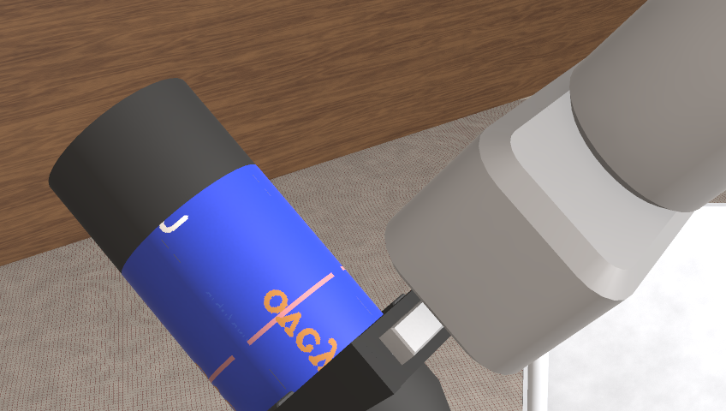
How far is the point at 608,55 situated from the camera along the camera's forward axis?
0.230 meters

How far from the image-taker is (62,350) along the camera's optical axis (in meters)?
2.650

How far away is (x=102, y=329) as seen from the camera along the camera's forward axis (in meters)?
2.744

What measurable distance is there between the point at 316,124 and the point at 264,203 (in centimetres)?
345.4

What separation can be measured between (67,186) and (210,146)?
1.94 inches

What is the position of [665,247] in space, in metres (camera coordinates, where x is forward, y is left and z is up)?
(0.237, -0.072, -0.010)

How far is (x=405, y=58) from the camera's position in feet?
12.963

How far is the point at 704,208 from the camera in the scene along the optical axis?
4.087 ft

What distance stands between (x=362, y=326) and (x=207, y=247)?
5.6 cm

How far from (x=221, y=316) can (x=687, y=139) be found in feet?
0.527

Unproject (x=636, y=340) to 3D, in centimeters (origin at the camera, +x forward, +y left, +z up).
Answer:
(132.8, -36.6, -18.1)

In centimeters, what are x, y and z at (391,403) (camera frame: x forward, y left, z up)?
(31.4, -0.9, -6.3)

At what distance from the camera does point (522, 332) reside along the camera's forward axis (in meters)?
0.225

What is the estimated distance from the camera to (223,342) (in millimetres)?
318

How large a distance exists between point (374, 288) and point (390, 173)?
90.3 centimetres

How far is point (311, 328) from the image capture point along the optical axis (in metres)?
0.315

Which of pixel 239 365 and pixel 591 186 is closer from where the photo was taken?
pixel 591 186

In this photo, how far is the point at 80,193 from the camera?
32.8cm

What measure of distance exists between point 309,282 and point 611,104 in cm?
13.1

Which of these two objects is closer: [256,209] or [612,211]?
[612,211]

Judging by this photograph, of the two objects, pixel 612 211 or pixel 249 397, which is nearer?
pixel 612 211
